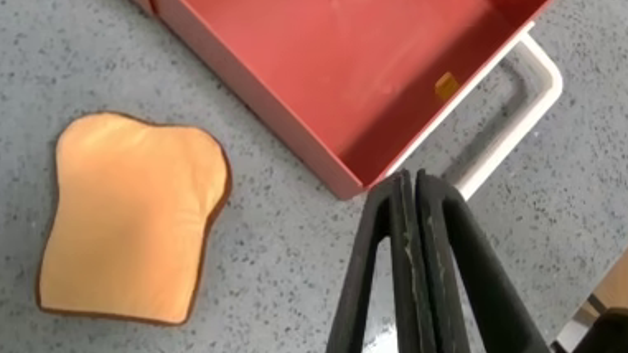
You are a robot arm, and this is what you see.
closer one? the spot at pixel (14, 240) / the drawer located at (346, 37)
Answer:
the spot at pixel (14, 240)
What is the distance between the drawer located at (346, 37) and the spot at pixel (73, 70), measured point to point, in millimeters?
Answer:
about 175 mm
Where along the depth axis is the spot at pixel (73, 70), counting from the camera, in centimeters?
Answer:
about 34.5 cm
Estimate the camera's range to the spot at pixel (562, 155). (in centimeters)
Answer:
about 38.5 cm
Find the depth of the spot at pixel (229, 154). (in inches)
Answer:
about 13.7 in
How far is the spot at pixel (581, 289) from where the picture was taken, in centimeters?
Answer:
about 36.6 cm
